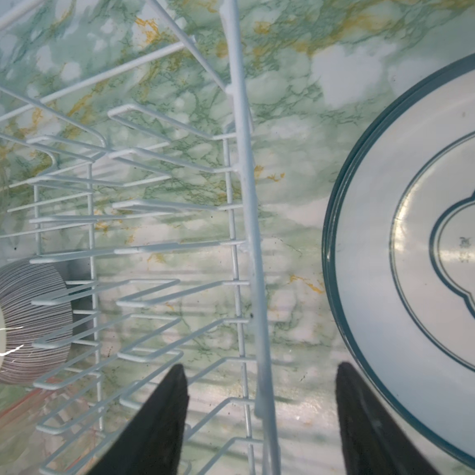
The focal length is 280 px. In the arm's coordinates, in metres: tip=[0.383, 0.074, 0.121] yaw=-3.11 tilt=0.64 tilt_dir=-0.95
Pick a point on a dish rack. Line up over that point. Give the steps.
Dish rack: pixel (156, 325)
Where the gripper would land: (316, 303)
Offset right in the picture ≈ -0.148 m
Offset up in the picture ≈ -0.032 m
Picture right, in the arm's axes = (cos(yaw), sin(yaw)) = (cos(-3.11), sin(-3.11)) = (-1.000, -0.032)
Picture up, in the arm's axes = (-sin(yaw), cos(yaw)) = (0.032, -1.000)
Move = offset right × picture right + offset up × picture up = -0.148 × (-1.000, -0.032) + (-0.032) × (0.032, -1.000) = (0.147, 0.037) m
Target = tip + move = (0.383, 0.074) + (0.147, 0.037) = (0.530, 0.111) m
Length of the move = √(0.147² + 0.037²) = 0.152 m
Lined up to begin with (within 0.02 m)? 0.152 ≥ 0.02, so no
